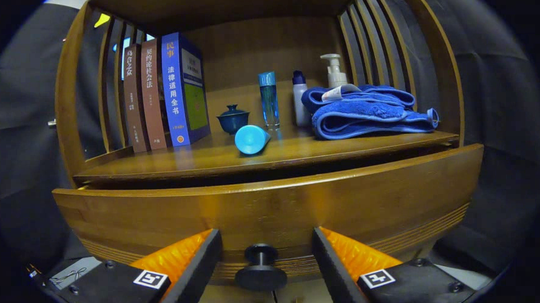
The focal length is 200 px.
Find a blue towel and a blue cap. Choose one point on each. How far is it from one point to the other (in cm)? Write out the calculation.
Blue towel: pixel (348, 119), depth ≈ 22.8 cm
Blue cap: pixel (251, 138), depth ≈ 20.1 cm
Difference across the image ≈ 12.0 cm
Depth difference = 22.8 − 20.1 = 2.7 cm
Total distance = √(difference across the image² + depth difference²) = √(12.0² + 2.7²) = 12.3 cm
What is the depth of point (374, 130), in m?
0.224
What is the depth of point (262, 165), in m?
0.173
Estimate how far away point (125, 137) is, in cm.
31.8
